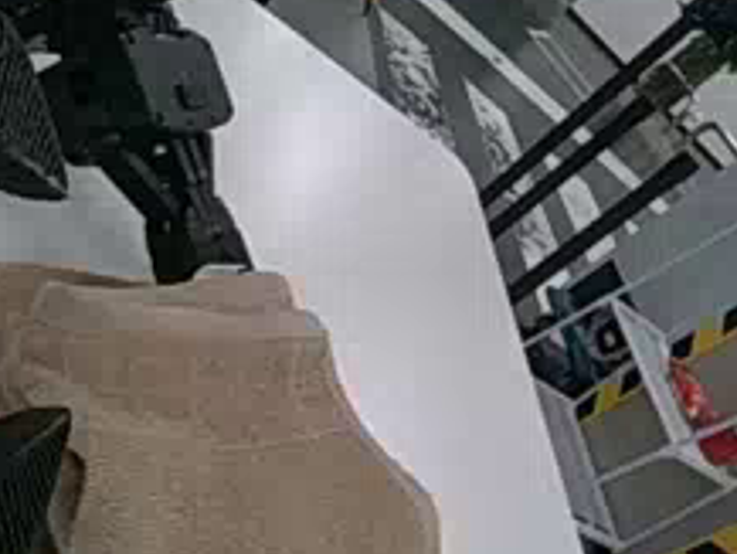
[request] How far back from the lens is the spot at pixel x=168, y=202 (inches)? Just the number.
[reply] 14.5
[request] How far back from the lens is the spot at pixel x=205, y=229 (inches)? Just the number.
[reply] 14.8
[request] How far back from the lens is the spot at pixel x=555, y=487 (inches)? Just the number.
[reply] 22.9
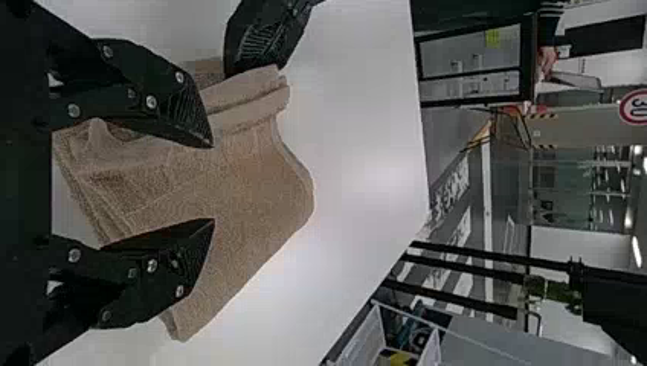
[request] How far back from the lens is the spot at pixel x=528, y=54 (inches)? Just the number.
[reply] 50.5
[request] How far back from the lens is the spot at pixel x=490, y=232 (inches)? Just the number.
[reply] 227.1
[request] How far back from the lens is the spot at pixel x=418, y=54 (inches)? Just the number.
[reply] 108.9
